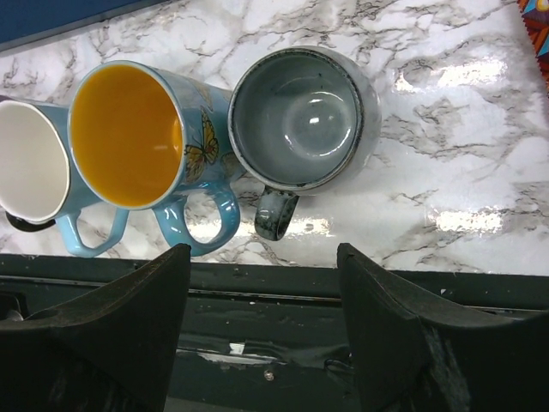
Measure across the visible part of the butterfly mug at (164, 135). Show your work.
Actual size ≈ 8.3 cm
Endpoints: (140, 208), (184, 77)
Apparent size = sqrt((184 - 140)^2 + (208 - 77)^2) = 138 px
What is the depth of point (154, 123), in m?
0.248
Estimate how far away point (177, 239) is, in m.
0.212
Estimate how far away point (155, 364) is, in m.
0.104
